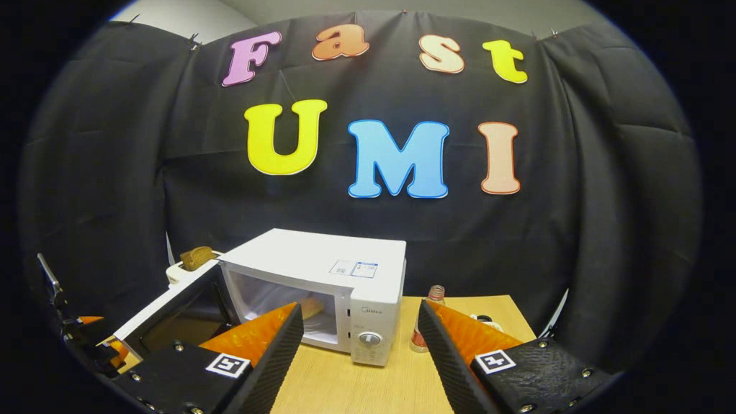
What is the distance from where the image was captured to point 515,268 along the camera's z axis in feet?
2.490

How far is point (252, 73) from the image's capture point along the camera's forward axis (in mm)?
734

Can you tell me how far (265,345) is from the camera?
0.083 m

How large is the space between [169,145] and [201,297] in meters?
0.908

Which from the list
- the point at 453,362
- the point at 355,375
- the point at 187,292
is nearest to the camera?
the point at 453,362

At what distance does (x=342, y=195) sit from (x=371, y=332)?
538 millimetres

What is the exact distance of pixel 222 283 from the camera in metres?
0.414

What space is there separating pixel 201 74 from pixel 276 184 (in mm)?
817

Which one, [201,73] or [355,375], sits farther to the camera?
[201,73]

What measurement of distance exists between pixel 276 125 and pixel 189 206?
0.569 meters

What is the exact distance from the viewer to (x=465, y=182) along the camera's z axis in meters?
0.755

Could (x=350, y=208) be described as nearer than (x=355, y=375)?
No

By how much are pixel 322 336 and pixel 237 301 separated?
221 mm

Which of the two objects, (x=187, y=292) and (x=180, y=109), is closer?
(x=187, y=292)

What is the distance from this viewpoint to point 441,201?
0.770m

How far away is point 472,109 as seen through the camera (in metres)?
0.722

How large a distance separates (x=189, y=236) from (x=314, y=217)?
0.615 metres

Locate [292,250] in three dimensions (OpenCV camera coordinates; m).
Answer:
(-0.172, 0.112, 0.500)

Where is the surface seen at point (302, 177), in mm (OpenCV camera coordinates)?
(-231, -120, 793)

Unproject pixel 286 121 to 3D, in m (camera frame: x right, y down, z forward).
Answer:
(-0.297, -0.363, 0.767)

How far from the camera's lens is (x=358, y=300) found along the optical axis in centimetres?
33.9

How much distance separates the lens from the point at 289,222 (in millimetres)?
817

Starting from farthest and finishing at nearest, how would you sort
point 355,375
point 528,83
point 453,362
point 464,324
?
1. point 528,83
2. point 355,375
3. point 464,324
4. point 453,362
